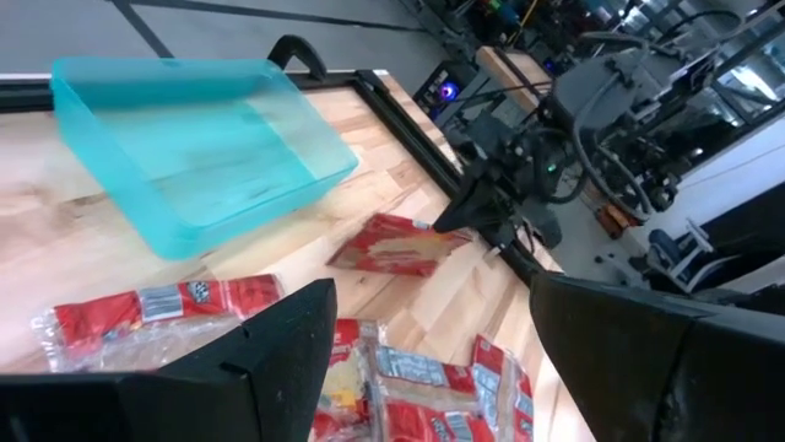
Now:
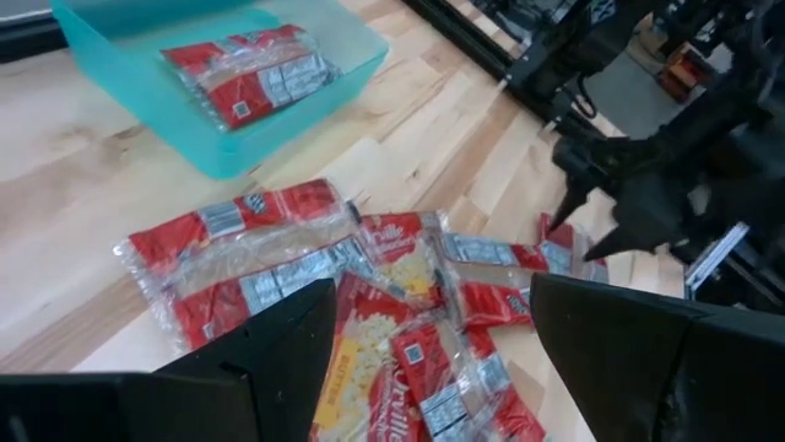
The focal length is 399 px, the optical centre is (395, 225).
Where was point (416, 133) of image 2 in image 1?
hidden
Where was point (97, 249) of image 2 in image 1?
[14, 317]
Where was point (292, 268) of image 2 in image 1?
hidden
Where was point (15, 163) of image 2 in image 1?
out of view
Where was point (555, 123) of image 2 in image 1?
[499, 249]
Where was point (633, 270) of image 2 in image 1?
[557, 403]
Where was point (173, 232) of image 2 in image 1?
[105, 310]
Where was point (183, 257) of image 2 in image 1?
[108, 337]
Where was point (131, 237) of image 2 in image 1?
[57, 309]
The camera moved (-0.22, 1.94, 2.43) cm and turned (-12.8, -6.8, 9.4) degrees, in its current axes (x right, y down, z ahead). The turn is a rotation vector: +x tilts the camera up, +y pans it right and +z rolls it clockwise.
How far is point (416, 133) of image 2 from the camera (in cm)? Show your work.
Match in image 1: hidden, so can't triangulate
Estimated depth ~ 51.5 cm
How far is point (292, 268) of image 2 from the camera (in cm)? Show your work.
Match in image 1: hidden, so can't triangulate
Estimated depth ~ 32.3 cm
